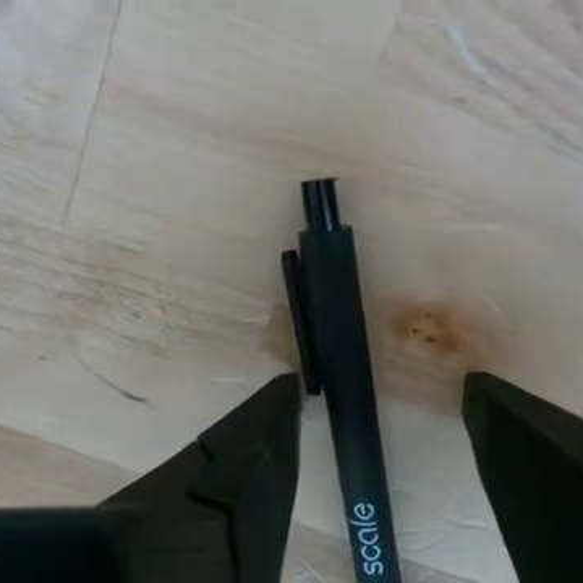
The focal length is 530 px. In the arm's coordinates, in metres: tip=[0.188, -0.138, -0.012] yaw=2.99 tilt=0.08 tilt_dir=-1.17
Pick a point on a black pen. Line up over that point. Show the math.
Black pen: at (321, 274)
Going straight down, the gripper lands at: (379, 388)
Offset right in the picture ≈ -0.012 m
Offset up in the picture ≈ 0.025 m
Picture right, in the arm's axes = (cos(yaw), sin(yaw)) = (cos(2.99), sin(2.99)) = (-0.989, 0.151)
Picture up, in the arm's axes = (-sin(yaw), cos(yaw)) = (-0.151, -0.989)
Move = offset right × picture right + offset up × picture up = -0.012 × (-0.989, 0.151) + 0.025 × (-0.151, -0.989) = (0.008, -0.027) m
Goal = tip + move = (0.188, -0.138) + (0.008, -0.027) = (0.196, -0.165) m
Length of the move = √(0.008² + (-0.027)²) = 0.028 m
Lined up before moving (within 0.02 m)? 0.028 ≥ 0.02, so no
